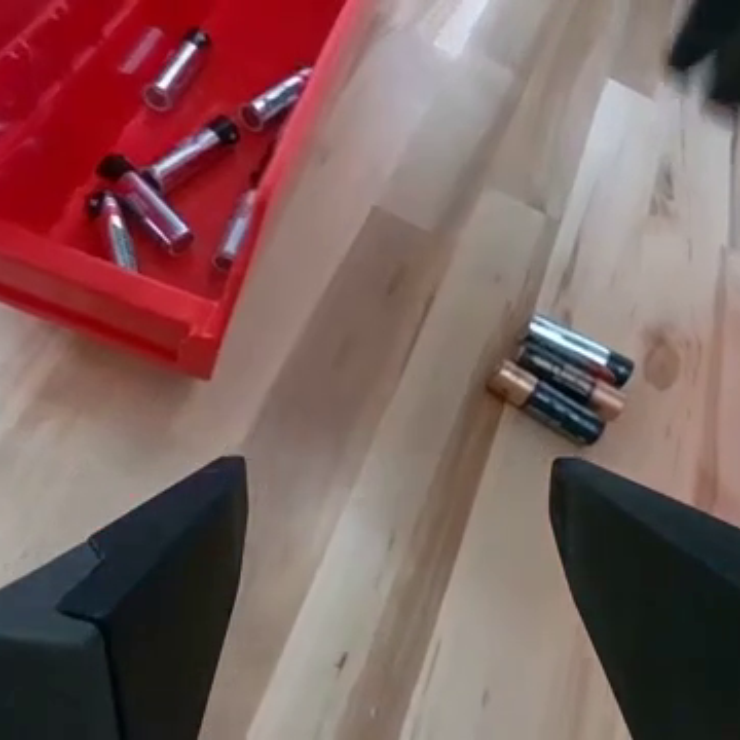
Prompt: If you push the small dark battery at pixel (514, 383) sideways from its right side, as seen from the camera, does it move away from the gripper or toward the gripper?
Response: Toward the gripper.

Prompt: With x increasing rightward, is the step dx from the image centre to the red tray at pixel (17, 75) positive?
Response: No.

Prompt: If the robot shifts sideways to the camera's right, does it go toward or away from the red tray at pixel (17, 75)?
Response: Away from.

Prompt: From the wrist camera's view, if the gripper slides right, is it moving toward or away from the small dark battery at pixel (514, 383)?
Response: Toward.

